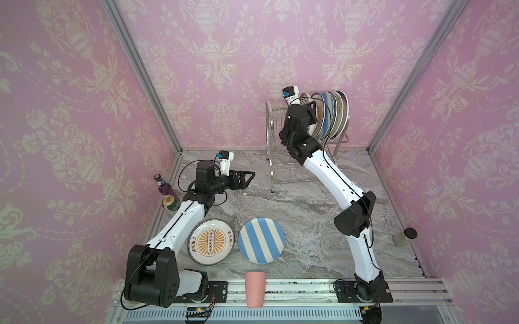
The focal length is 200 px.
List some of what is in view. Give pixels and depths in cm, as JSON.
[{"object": "purple drink bottle", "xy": [165, 188], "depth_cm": 89.3}]
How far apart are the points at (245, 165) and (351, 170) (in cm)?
60.2
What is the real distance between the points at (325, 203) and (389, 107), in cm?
60.1
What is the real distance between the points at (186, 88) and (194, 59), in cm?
15.6
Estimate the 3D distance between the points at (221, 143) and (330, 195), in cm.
70.8
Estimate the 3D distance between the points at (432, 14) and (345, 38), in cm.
30.3
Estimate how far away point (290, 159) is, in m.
1.190
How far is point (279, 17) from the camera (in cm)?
74.9
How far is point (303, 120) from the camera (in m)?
0.562
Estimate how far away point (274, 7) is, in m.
0.727
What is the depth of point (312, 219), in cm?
94.5
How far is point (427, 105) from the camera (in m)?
0.851
